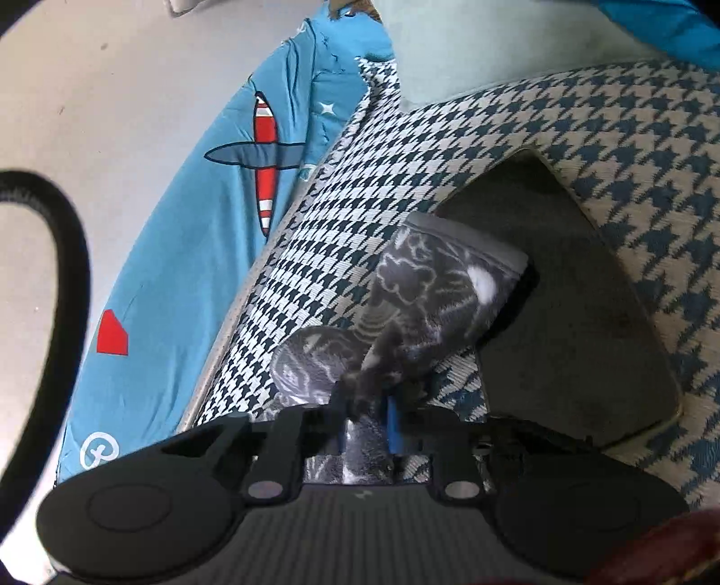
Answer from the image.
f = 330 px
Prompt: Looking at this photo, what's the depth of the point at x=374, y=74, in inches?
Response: 15.9 in

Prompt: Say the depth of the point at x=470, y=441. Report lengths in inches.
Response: 3.0 in

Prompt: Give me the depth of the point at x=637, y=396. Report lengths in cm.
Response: 8.6 cm

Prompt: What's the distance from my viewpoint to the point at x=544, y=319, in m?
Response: 0.128 m

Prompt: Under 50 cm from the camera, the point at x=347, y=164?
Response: yes

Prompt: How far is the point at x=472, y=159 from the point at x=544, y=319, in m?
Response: 0.132 m

